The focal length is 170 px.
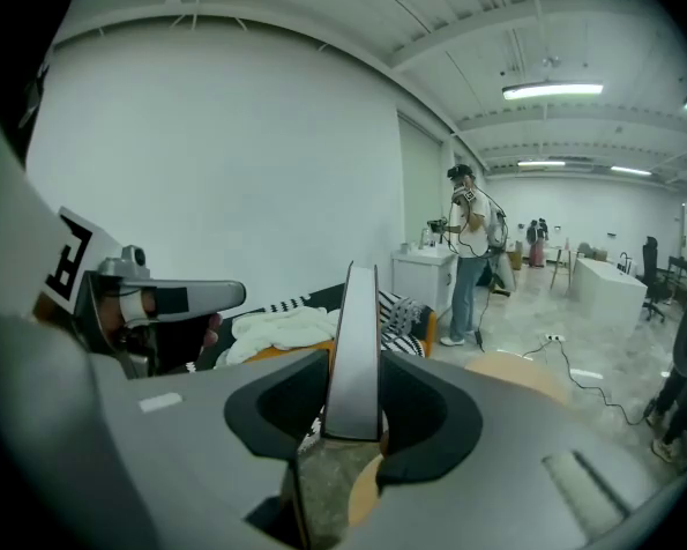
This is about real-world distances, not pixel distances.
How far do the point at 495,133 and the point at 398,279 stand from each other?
3.304 m

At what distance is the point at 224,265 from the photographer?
0.853 metres

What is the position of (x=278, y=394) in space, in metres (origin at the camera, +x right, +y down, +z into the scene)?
(-0.028, 0.052, 0.067)

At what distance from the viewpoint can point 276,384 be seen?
6.5 cm

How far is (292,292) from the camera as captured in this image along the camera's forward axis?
3.633 ft

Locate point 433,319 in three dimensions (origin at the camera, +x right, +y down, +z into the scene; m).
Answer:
(0.530, 0.269, 0.950)

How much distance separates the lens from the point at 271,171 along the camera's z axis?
0.896m

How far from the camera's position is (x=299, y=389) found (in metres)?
0.080

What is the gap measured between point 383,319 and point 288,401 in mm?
1157

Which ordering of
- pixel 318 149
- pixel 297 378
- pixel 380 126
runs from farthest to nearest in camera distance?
pixel 380 126 → pixel 318 149 → pixel 297 378

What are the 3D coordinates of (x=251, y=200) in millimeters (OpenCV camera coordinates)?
(-515, -405, 869)

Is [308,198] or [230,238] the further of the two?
[308,198]

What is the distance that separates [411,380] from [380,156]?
1.683m

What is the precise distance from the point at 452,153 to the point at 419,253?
2179mm

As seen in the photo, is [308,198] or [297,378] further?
[308,198]

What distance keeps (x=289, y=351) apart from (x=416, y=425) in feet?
2.721

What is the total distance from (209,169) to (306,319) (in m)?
0.950

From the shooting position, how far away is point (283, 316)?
3.112 feet

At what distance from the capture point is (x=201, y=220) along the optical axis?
0.746m

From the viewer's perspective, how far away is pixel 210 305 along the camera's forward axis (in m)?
0.116

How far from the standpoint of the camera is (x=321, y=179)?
3.536 feet

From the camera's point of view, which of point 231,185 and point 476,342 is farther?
point 476,342

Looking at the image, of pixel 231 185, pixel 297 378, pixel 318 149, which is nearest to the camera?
pixel 297 378
